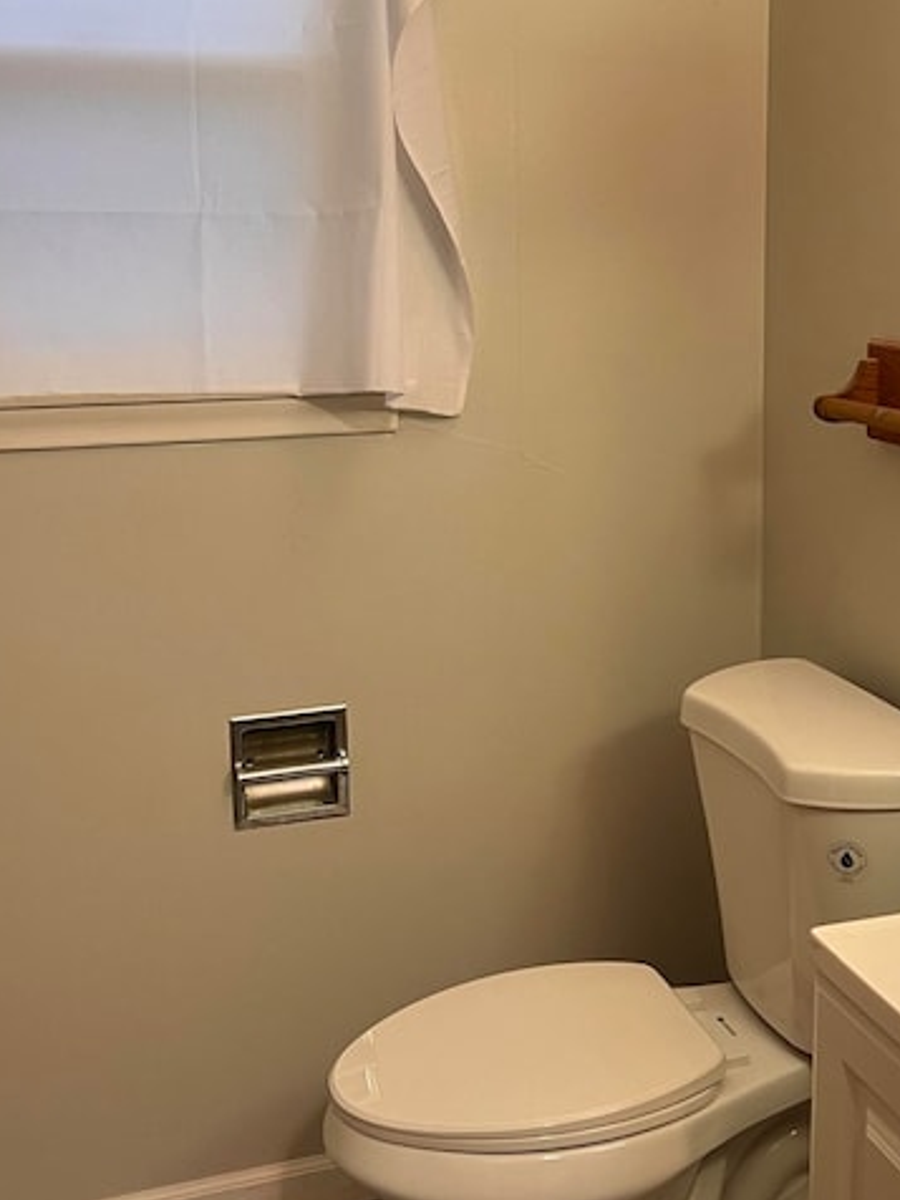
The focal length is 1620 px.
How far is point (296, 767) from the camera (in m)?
2.31
